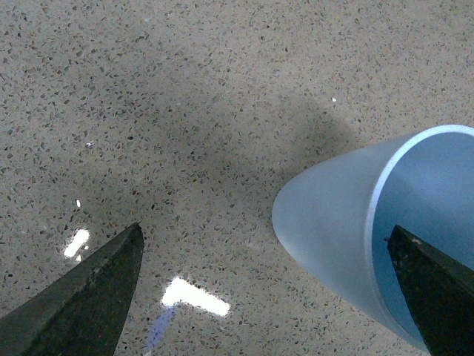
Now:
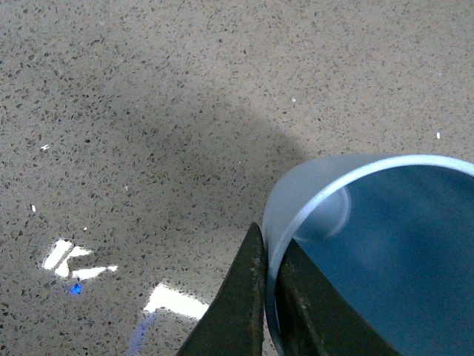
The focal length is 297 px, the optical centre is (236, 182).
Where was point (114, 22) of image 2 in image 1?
[158, 19]
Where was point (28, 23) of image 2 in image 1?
[77, 20]
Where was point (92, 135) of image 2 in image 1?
[135, 132]
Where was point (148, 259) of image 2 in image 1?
[186, 258]
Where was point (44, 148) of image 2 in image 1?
[89, 144]
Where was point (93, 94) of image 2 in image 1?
[137, 91]
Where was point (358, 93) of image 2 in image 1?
[400, 94]
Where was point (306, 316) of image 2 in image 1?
on the gripper
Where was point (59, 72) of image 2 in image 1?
[105, 68]
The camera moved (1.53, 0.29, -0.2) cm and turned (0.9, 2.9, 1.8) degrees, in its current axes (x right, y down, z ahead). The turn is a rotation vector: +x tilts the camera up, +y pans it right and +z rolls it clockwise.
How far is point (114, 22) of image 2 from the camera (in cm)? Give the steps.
In image 1: (158, 19)
Lens distortion: small
With the camera's turn undone = (158, 19) rotated by (-0.9, -2.9, -1.8) degrees = (137, 25)
Shift in x = 137 − 114 = 23 px
Pixels from centre = 137 − 236 = -99 px
Depth = (focal length × move right − pixels from centre × move ahead) / shift = (297 × 1.53 − (-99) × (-0.2)) / 23 = (454.41 − 19.8) / 23 = 434.61 / 23 = 18.9 cm
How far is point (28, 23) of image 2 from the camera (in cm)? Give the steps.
In image 1: (77, 20)
Lens distortion: small
With the camera's turn undone = (77, 20) rotated by (-0.9, -2.9, -1.8) degrees = (53, 27)
Shift in x = 53 − 28 = 25 px
Pixels from centre = 53 − 236 = -183 px
Depth = (focal length × move right − pixels from centre × move ahead) / shift = (297 × 1.53 − (-183) × (-0.2)) / 25 = (454.41 − 36.6) / 25 = 417.81 / 25 = 16.7 cm
